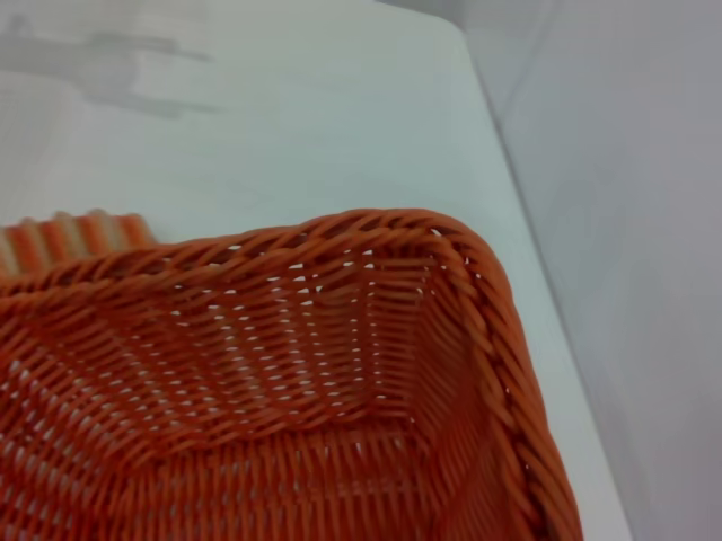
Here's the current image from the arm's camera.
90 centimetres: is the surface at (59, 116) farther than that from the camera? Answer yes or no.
No
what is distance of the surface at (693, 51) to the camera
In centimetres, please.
About 32.7 centimetres
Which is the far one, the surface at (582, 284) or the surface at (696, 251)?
The surface at (582, 284)
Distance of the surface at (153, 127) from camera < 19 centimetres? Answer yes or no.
No
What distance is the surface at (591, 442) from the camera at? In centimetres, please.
About 38.7 centimetres
